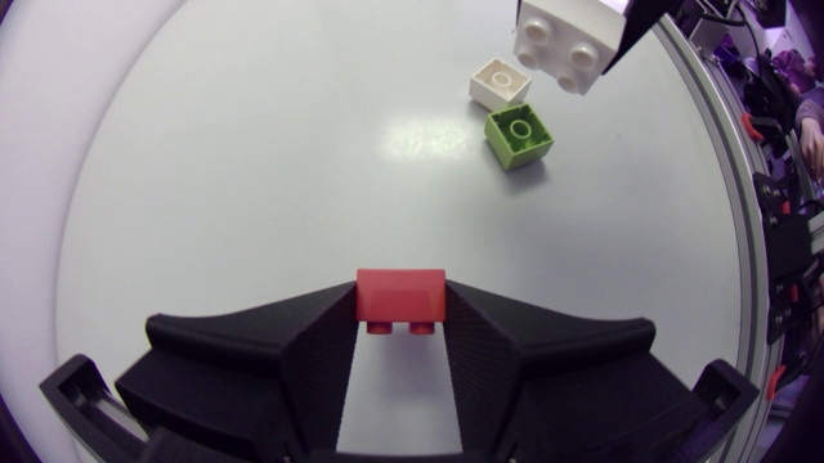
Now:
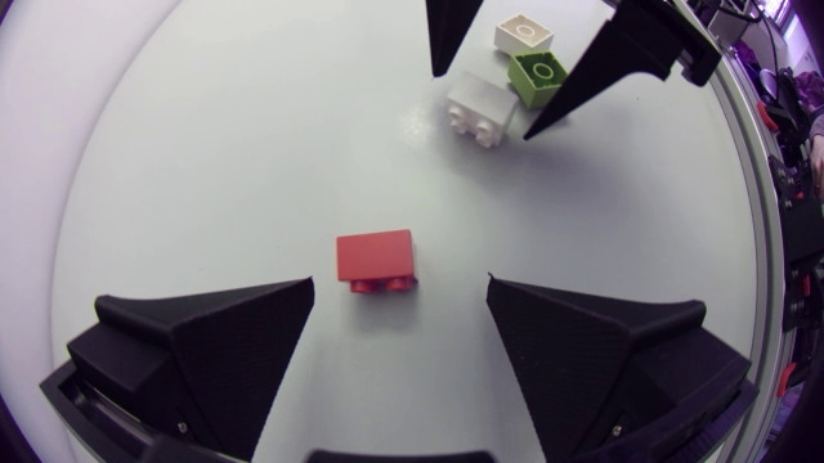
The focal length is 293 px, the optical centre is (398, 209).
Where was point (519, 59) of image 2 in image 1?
[495, 119]
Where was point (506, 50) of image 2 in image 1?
[482, 101]
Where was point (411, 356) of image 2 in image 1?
[405, 415]
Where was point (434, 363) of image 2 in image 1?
[426, 419]
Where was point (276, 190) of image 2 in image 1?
[265, 269]
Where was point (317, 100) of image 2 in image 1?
[294, 172]
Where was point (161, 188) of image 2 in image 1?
[153, 258]
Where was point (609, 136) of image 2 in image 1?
[588, 186]
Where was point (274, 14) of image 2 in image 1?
[244, 65]
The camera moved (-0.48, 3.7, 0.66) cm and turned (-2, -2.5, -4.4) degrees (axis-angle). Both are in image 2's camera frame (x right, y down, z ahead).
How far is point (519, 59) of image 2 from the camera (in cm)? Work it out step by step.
Match in image 1: (495, 119)
Lens distortion: too large to triangulate
Estimated depth ≈ 15.7 cm
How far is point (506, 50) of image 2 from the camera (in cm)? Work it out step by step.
Match in image 1: (482, 101)
Lens distortion: too large to triangulate
Estimated depth ≈ 17.6 cm
